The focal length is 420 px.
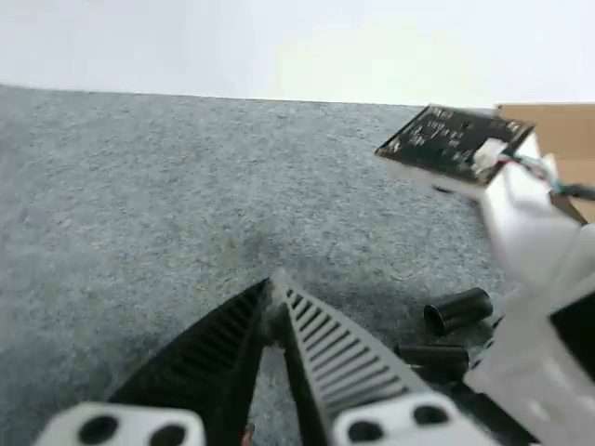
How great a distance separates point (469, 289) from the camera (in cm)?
25.7

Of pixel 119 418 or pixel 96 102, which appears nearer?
pixel 119 418

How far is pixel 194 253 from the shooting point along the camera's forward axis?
0.912ft

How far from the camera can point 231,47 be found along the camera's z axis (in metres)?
0.421

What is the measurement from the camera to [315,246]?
0.283 m

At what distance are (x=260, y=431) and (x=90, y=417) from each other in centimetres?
13.6

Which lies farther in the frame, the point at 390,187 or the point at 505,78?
the point at 505,78

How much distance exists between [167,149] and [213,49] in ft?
0.403

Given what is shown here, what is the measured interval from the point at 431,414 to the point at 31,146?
413 mm

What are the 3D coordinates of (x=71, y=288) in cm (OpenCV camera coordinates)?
(-13.8, 3.9, 25.7)

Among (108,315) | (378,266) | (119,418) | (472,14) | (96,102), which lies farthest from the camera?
(96,102)

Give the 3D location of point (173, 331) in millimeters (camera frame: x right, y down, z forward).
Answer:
(-68, 60, 233)

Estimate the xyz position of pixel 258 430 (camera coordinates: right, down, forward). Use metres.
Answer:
(-0.017, 0.095, 0.194)

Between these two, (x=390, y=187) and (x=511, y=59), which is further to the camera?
(x=511, y=59)

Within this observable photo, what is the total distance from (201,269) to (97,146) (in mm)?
191

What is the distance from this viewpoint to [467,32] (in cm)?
39.5

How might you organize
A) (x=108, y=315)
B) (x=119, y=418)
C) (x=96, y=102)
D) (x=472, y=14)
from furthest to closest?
(x=96, y=102) > (x=472, y=14) > (x=108, y=315) > (x=119, y=418)

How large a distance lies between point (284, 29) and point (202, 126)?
0.123 meters

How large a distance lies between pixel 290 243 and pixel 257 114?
0.190 meters

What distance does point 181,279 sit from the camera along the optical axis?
26.1 cm

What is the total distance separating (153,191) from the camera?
0.329 meters

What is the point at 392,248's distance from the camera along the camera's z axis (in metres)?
0.283

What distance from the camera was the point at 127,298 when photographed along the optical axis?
0.250 m
